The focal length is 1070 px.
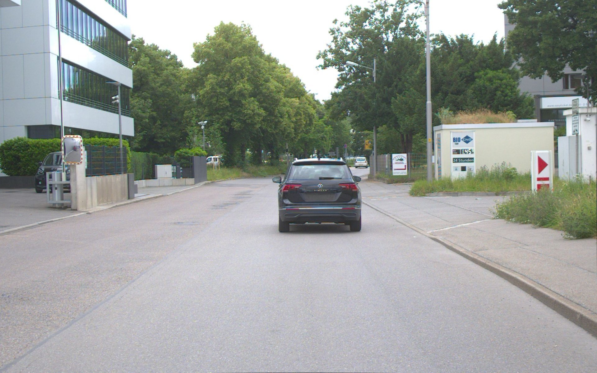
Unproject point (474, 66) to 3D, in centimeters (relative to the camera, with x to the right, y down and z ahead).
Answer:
(1066, -691, 6400)

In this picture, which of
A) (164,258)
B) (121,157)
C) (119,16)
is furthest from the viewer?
(119,16)

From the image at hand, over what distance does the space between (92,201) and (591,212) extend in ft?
70.1

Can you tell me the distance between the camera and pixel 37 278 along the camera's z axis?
46.9ft

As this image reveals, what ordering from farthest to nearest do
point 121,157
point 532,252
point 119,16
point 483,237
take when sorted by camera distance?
1. point 119,16
2. point 121,157
3. point 483,237
4. point 532,252

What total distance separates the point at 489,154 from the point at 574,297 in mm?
35815

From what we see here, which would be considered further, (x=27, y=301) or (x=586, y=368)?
(x=27, y=301)

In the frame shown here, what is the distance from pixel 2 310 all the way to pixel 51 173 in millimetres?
29475

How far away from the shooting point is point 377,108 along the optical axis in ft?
242

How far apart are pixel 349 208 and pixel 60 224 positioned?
8676mm

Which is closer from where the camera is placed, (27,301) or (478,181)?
(27,301)

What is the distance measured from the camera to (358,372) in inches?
307

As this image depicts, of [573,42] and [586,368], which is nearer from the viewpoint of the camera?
[586,368]

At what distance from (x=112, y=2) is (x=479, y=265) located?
55982mm

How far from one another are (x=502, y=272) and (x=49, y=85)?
1674 inches

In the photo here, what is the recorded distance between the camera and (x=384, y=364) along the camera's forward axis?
7985 millimetres

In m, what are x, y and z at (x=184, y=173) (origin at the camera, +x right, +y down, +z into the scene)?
(-7.58, -0.61, 72.06)

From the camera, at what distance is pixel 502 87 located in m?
61.9

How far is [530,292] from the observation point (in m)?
11.9

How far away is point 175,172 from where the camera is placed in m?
71.2

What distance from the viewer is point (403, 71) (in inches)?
2860

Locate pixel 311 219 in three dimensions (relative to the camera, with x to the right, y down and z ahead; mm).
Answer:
(318, 760, 22152)

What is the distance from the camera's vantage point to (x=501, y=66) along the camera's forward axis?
6370 cm
